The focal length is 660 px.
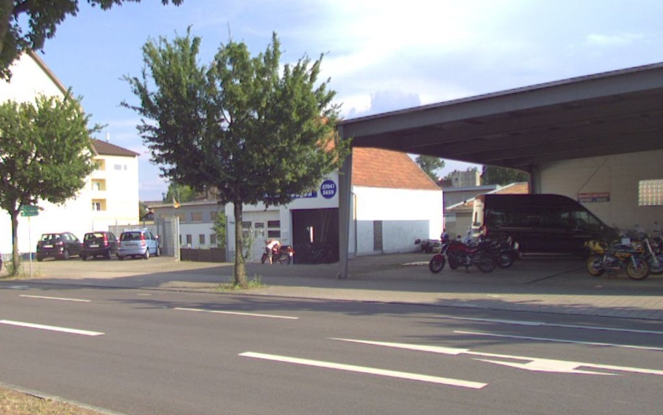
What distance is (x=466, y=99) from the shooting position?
19.0m

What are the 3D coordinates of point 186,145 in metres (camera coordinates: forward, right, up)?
(19.24, -4.30, 1.78)

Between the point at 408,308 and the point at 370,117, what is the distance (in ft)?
25.3

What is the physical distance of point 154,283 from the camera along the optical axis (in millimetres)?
21623

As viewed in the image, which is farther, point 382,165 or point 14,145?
point 382,165

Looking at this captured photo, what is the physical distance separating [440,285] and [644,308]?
6.02 metres

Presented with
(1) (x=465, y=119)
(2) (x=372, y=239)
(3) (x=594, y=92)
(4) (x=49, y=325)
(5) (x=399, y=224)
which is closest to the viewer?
(4) (x=49, y=325)

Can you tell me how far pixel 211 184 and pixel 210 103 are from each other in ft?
7.70

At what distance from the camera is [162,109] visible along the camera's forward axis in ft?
62.7

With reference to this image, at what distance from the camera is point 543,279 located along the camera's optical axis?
804 inches

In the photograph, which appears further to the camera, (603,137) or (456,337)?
(603,137)

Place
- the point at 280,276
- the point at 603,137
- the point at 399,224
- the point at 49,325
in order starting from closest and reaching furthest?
the point at 49,325, the point at 280,276, the point at 603,137, the point at 399,224

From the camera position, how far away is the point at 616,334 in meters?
10.5

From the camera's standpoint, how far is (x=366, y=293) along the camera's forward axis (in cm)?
1751

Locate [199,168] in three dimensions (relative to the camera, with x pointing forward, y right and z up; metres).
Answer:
(19.71, -3.99, 1.15)

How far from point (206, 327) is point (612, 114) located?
49.4 feet

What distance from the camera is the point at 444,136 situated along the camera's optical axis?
23746 mm

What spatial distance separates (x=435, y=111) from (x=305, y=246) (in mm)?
23820

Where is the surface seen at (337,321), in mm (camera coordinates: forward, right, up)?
(12177, 89, -2004)

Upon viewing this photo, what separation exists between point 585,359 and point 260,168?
452 inches

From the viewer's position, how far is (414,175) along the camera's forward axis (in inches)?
1632

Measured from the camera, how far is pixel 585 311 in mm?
13445

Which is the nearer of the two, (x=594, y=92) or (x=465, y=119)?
(x=594, y=92)
